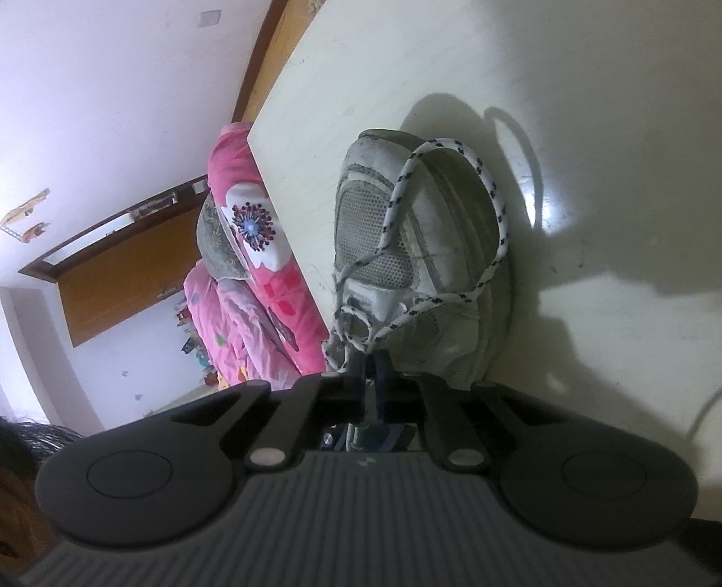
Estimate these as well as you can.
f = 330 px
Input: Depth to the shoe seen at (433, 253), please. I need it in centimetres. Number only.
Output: 13.8
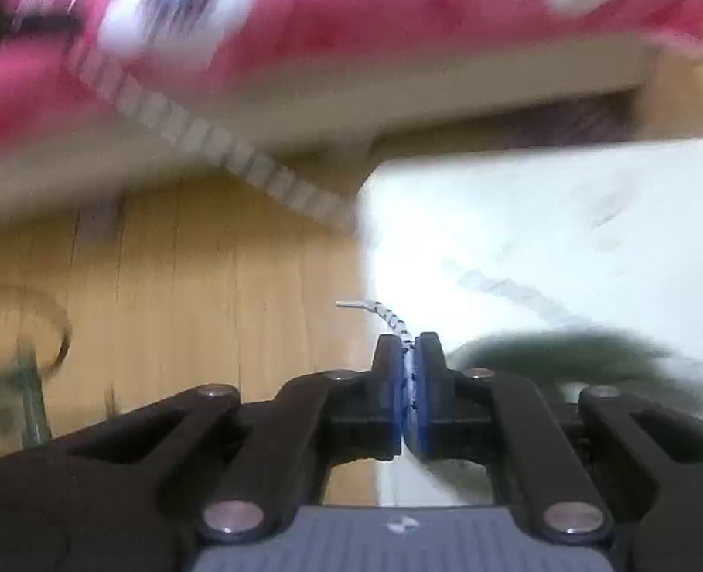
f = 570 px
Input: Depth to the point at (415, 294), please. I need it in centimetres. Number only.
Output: 43.2
